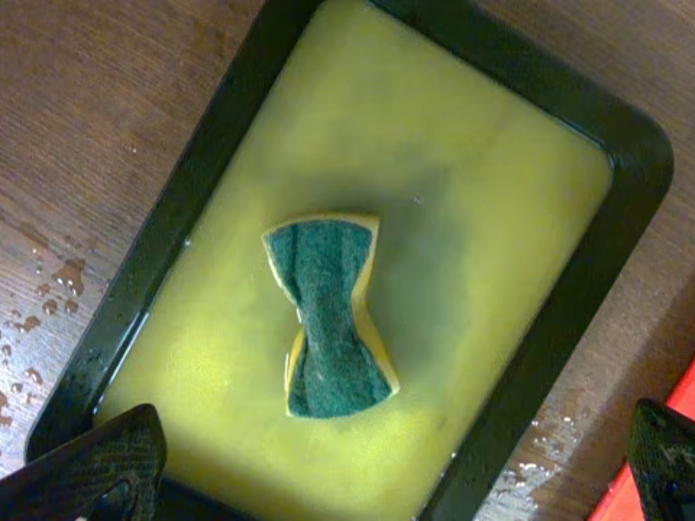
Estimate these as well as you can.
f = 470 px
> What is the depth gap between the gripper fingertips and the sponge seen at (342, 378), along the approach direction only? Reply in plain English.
The fingertips would draw even with the sponge seen at (342, 378) after a forward move of 0.10 metres.
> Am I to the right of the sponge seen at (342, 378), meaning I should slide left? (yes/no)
yes
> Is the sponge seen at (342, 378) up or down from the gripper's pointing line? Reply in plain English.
To aim directly at the sponge seen at (342, 378), the end effector must shift, in its own frame, down.
